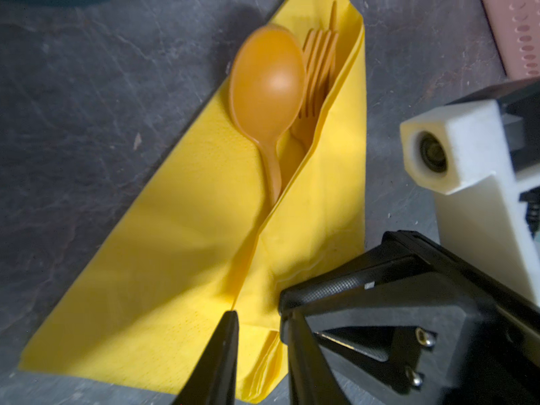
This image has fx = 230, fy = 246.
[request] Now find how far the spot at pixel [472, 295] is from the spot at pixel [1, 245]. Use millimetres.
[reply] 177 millimetres.
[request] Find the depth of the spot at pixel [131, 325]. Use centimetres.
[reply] 9.5 centimetres.
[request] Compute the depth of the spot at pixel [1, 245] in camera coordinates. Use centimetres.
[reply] 7.1 centimetres.
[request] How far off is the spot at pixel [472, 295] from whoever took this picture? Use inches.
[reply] 3.9 inches.
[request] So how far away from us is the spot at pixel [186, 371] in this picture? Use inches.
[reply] 4.5 inches.
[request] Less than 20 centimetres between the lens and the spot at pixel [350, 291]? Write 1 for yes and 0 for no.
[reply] 1
